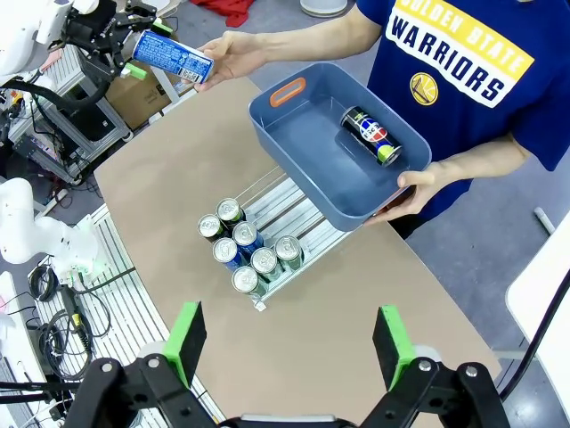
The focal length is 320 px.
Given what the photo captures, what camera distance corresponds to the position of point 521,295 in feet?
2.184

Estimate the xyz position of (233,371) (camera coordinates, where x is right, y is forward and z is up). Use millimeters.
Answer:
(-118, 693, -353)

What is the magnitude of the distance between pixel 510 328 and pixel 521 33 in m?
1.691

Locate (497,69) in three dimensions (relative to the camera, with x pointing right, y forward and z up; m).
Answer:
(0.342, 0.392, 0.242)

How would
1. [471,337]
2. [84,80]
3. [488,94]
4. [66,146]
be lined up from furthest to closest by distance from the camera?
[66,146] → [84,80] → [471,337] → [488,94]

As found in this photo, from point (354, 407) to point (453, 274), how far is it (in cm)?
121.3

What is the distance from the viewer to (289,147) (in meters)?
0.584

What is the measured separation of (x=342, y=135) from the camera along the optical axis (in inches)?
23.02

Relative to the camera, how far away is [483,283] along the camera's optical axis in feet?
5.009

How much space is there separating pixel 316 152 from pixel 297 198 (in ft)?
0.793

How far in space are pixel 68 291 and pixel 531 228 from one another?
2353mm

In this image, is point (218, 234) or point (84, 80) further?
point (84, 80)

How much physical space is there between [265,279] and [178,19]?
2.817 meters

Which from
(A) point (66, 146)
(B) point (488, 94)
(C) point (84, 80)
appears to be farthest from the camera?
(A) point (66, 146)

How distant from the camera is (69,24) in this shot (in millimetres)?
343

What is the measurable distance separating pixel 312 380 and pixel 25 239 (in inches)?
31.56

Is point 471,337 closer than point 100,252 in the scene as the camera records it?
Yes

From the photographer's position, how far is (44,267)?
3.159 ft

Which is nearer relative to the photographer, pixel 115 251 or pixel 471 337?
pixel 471 337

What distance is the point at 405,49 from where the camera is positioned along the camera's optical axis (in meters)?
0.507

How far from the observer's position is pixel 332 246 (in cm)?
75.8

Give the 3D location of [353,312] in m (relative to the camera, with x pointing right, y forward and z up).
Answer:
(0.159, 0.708, -0.210)

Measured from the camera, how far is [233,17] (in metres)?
2.295
